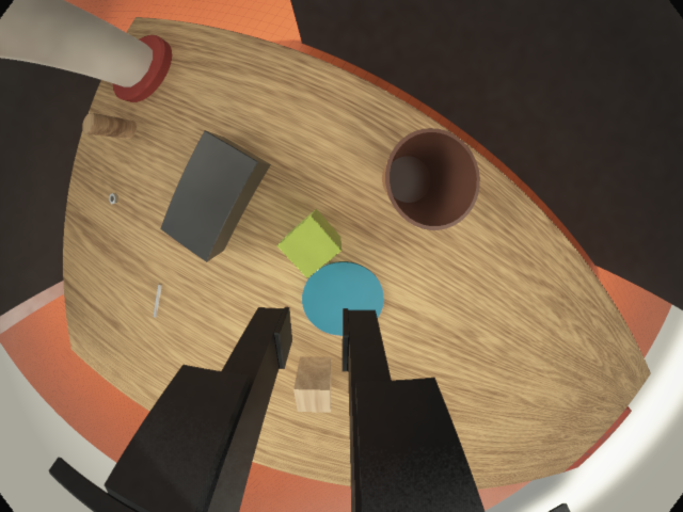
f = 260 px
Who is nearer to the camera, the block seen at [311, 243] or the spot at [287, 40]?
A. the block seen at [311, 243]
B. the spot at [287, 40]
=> A.
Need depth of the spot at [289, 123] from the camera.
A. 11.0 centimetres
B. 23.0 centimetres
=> B.
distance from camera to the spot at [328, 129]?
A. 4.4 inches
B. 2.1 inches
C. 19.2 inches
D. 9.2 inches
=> D.
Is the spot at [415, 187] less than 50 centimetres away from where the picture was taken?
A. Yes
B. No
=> A.
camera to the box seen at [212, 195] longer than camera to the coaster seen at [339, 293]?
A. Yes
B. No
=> B.
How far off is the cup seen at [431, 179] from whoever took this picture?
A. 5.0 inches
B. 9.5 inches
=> B.
